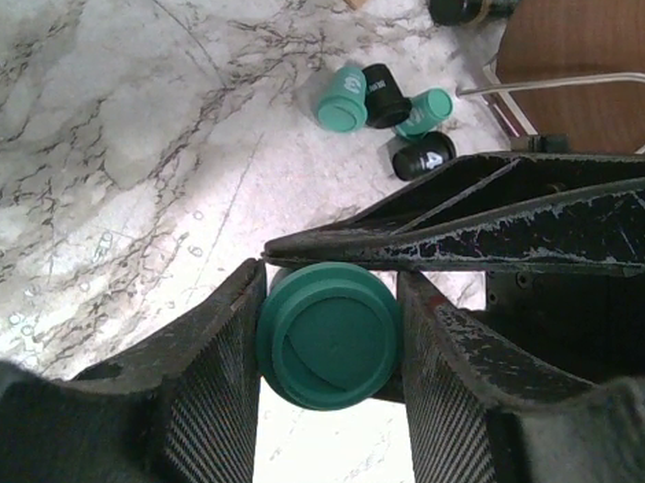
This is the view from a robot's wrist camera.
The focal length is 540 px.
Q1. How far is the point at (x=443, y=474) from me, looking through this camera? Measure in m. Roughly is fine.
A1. Somewhere near 0.07 m.

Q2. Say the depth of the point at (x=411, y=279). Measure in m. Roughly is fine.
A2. Its depth is about 0.13 m.

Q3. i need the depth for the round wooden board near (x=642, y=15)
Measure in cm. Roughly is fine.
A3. Depth: 36 cm.

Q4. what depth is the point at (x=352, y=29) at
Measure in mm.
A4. Estimated at 420 mm.

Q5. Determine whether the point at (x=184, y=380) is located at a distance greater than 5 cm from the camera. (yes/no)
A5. yes

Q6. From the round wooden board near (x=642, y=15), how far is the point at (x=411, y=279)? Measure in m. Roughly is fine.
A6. Looks like 0.35 m.

